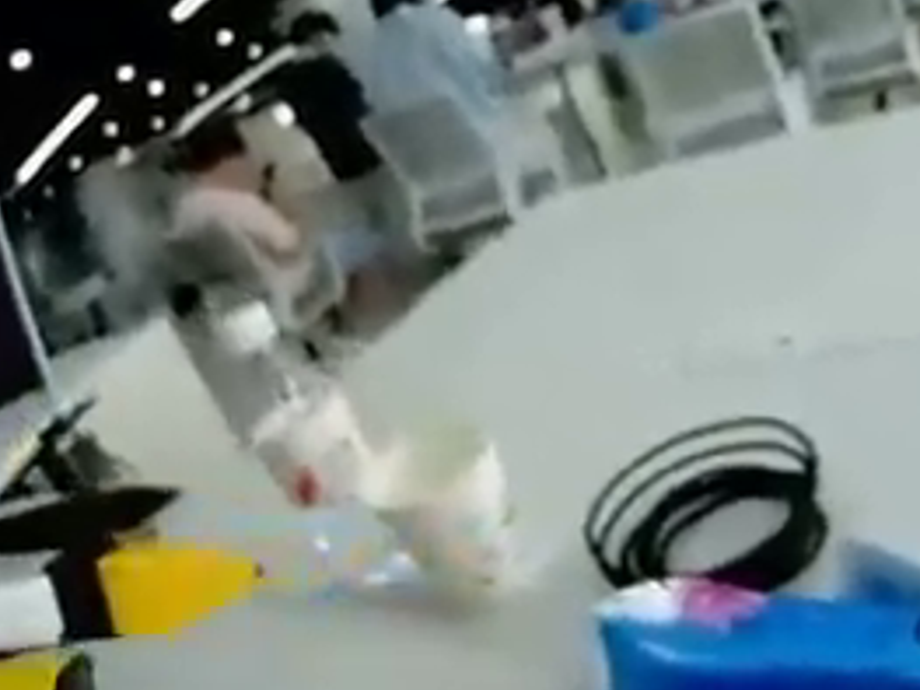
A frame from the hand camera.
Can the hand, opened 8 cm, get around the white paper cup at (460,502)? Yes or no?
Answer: Yes.
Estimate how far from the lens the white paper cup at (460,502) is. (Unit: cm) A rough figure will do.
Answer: 34 cm.
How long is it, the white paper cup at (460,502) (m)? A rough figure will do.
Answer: 0.09 m.
